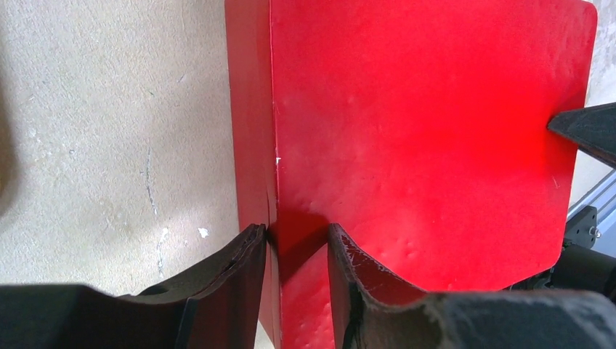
Length of the straight line joining the surface at [246, 61] and the surface at [422, 254]? Use a full sentence.
In the real scene, the surface at [246, 61] and the surface at [422, 254] are separated by 0.140m, point to point.
how far is it the surface at [481, 109] to the surface at [325, 64]
Use a full sentence.
As the crow flies, the surface at [481, 109] to the surface at [325, 64] is 0.107m.
Give me the depth of the surface at [199, 20]. Use a full sentence.
The camera sees the surface at [199, 20] at a depth of 0.161m.
Please tell me the depth of the surface at [246, 61] as seen from the camera. Use a full sentence.
The range from the camera to the surface at [246, 61] is 0.143m.
The surface at [422, 254]: less than 0.39m from camera? True or false?
true
Camera distance of the surface at [463, 278]? Tell me briefly.
The depth of the surface at [463, 278] is 0.201m.
Quick one: depth of the surface at [539, 149]? Use a full sentence.
The z-distance from the camera to the surface at [539, 149] is 0.215m.
Depth of the surface at [325, 64] from the viewer? Use a full sentence.
The surface at [325, 64] has a depth from the camera of 0.131m.
